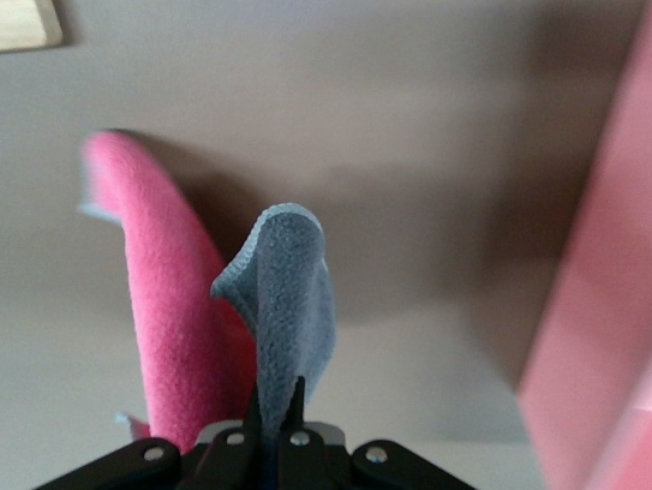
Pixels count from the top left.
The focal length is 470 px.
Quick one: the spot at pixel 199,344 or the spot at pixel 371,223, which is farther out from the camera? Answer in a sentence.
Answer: The more distant is the spot at pixel 371,223.
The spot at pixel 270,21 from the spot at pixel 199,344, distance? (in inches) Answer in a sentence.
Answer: It comes to 6.1 inches.
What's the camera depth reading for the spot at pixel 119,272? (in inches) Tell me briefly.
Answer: Approximately 11.5 inches.
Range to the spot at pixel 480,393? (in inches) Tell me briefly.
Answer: Depth: 13.8 inches.
